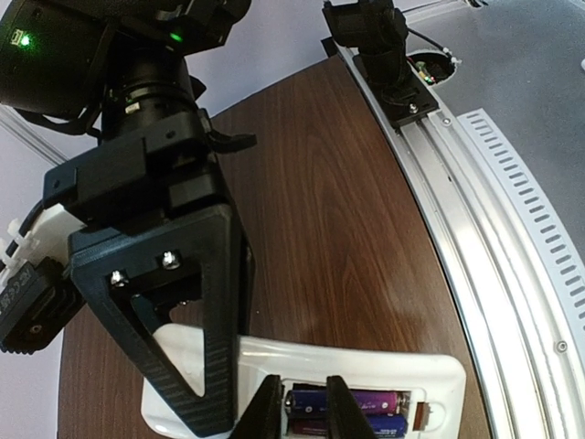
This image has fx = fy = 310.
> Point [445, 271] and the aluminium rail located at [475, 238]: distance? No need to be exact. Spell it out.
forty-four millimetres
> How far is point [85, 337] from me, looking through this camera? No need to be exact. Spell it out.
four hundred fifty-three millimetres
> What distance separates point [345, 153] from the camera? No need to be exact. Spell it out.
three hundred eighty-two millimetres
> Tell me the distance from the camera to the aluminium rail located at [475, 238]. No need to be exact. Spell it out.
two hundred sixty millimetres
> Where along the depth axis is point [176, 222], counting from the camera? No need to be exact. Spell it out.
ninety-six millimetres
